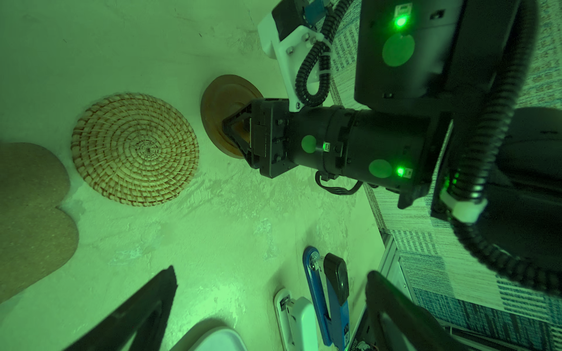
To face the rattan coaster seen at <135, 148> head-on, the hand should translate 0.131 metres left and 0.017 metres up.
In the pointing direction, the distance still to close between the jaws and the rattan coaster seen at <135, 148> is 0.123 metres.
